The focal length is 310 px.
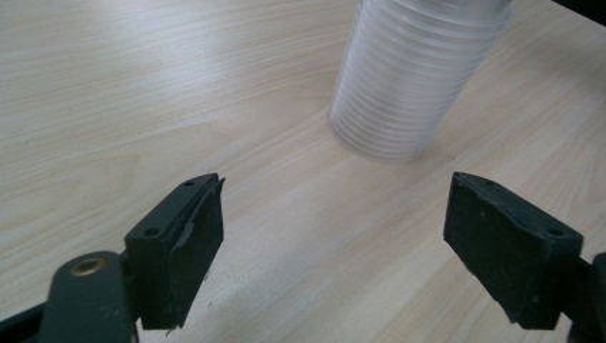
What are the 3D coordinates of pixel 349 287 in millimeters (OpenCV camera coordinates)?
(23, 55, 146)

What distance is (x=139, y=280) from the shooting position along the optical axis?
2.56 inches

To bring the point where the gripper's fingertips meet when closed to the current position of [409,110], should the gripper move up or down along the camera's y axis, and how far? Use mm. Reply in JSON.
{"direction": "up", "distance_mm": 39}

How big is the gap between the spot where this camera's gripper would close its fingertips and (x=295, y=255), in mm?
54

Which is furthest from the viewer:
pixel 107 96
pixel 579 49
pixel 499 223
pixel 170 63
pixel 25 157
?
pixel 579 49

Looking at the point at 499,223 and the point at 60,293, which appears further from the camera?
the point at 499,223

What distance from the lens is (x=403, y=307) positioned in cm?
14.4

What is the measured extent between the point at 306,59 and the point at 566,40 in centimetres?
33.4

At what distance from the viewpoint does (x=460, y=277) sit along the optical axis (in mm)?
158

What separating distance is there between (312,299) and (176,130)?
124mm

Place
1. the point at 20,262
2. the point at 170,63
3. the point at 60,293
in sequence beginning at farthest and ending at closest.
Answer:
the point at 170,63, the point at 20,262, the point at 60,293

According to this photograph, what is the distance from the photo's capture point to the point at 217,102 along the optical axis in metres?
0.207

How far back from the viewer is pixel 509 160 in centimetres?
21.9

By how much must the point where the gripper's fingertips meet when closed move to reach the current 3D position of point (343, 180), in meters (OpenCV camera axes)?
(0.014, -0.001, 0.071)

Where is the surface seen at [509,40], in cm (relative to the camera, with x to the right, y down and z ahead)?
(22.9, -14.4, 33.8)

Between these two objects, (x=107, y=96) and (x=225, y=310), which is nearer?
(x=225, y=310)

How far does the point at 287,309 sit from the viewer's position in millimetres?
136

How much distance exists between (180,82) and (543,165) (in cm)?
26.5

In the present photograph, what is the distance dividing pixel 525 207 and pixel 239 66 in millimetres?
207

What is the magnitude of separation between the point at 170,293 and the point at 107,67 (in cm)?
20.3

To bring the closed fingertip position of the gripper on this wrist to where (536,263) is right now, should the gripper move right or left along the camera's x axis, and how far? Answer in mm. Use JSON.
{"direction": "right", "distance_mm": 39}

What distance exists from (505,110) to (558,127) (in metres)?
0.045

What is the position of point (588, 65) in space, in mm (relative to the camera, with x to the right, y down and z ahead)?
(309, -114, 332)

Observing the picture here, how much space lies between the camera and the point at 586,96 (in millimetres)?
291

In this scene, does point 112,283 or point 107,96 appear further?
point 107,96

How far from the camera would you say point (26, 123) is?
0.172 metres

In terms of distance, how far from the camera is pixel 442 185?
19.4cm
